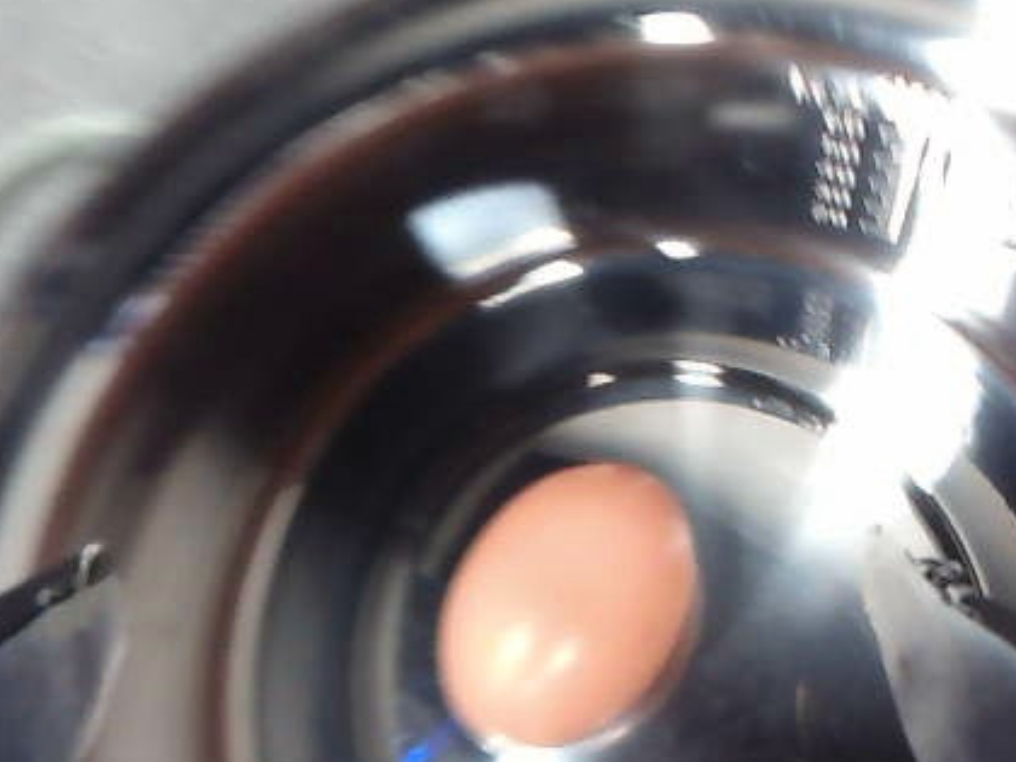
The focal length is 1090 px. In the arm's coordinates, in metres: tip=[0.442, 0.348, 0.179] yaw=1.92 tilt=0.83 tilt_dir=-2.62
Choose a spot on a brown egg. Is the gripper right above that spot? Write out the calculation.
Brown egg: pixel (569, 605)
Where the gripper would land: (569, 674)
Error right in the picture ≈ 0.001 m
Error up in the picture ≈ 0.011 m
Picture right, in the arm's axes = (cos(yaw), sin(yaw)) = (cos(1.92), sin(1.92)) = (-0.342, 0.940)
Picture up, in the arm's axes = (-sin(yaw), cos(yaw)) = (-0.940, -0.342)
Move = error right · picture right + error up · picture up = 0.001 · (-0.342, 0.940) + 0.011 · (-0.940, -0.342) = (-0.011, -0.003) m
Target = tip + move = (0.442, 0.348) + (-0.011, -0.003) = (0.431, 0.345) m
Length of the move = √((-0.011)² + (-0.003)²) = 0.011 m
Lined up (within 0.02 m)? 0.011 < 0.02, so yes
